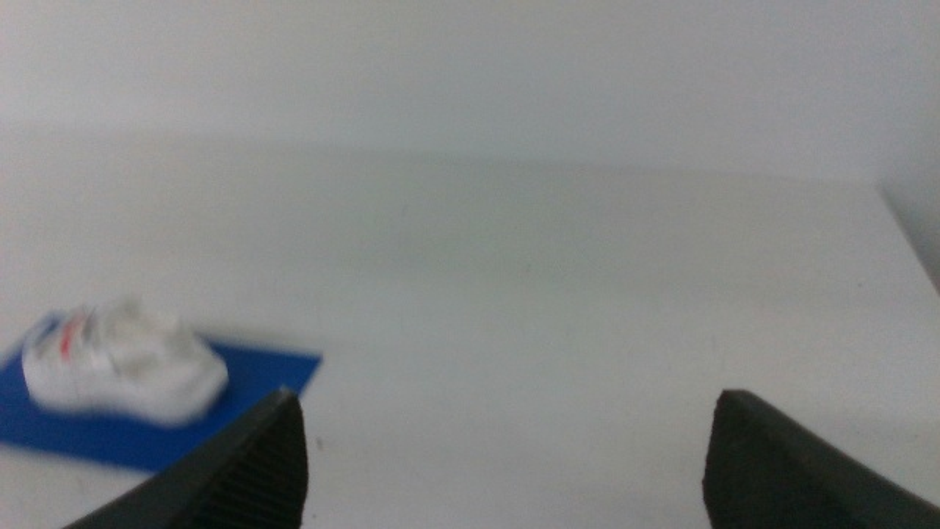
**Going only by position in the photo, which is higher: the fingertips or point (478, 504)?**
the fingertips

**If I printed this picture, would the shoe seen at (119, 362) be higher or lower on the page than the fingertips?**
higher

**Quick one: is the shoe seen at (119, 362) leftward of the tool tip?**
yes

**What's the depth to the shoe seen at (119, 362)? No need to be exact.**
36 cm

